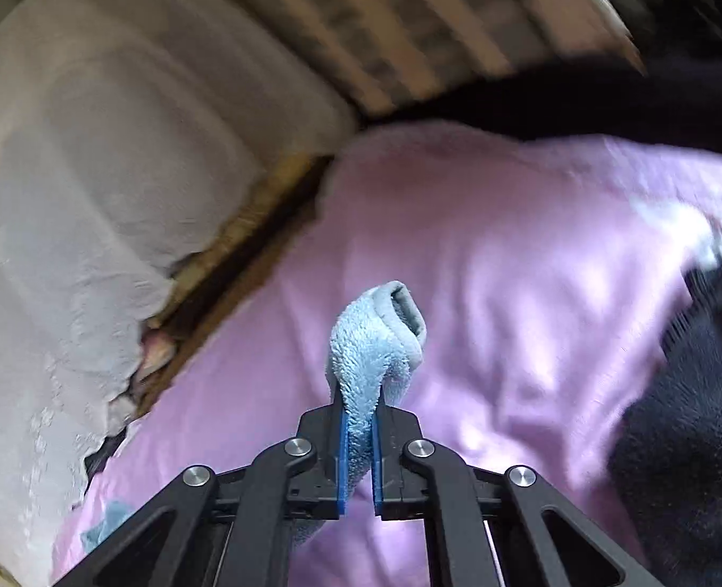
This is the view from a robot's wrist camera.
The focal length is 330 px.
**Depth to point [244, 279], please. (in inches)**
The camera is 20.9 in from point [244, 279].

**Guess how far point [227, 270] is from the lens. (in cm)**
The camera is 52.5 cm from point [227, 270].

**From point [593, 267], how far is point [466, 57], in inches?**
I get 10.6 in.

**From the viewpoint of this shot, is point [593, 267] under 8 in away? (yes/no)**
yes

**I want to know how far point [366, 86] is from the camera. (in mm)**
I'd say 377 mm.

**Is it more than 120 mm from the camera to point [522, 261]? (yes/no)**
yes

